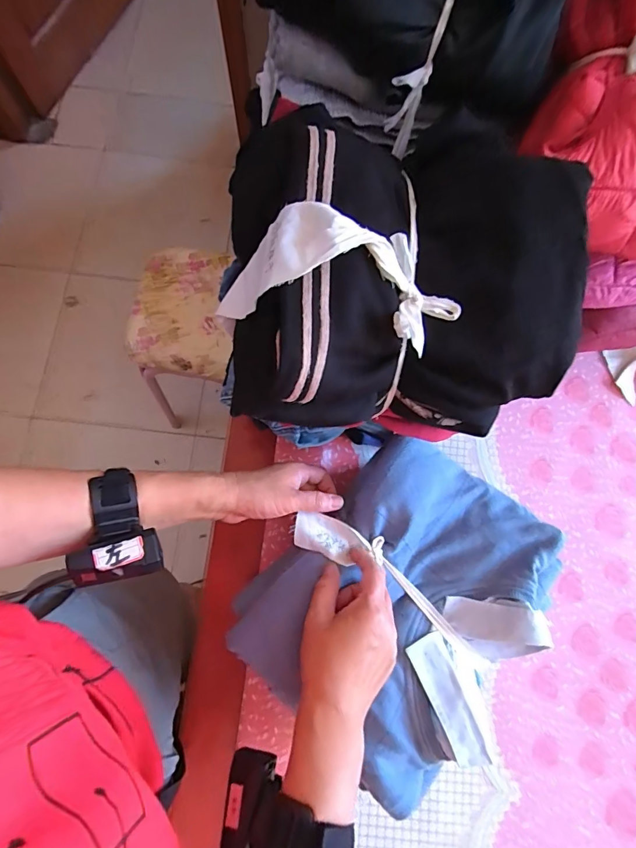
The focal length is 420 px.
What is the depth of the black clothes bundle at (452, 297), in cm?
33.7
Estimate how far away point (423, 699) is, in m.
0.388
